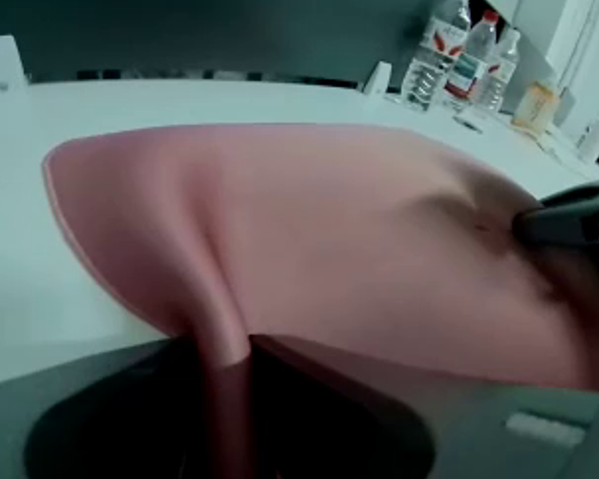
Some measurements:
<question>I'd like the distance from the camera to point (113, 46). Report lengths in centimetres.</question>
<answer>21.9</answer>
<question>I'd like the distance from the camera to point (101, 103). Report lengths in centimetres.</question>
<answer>21.2</answer>
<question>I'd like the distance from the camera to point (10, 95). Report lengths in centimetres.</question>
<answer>17.6</answer>
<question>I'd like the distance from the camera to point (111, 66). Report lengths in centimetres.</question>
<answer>23.3</answer>
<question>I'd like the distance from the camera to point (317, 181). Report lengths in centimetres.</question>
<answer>19.2</answer>
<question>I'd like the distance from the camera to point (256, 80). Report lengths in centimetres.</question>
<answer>35.4</answer>
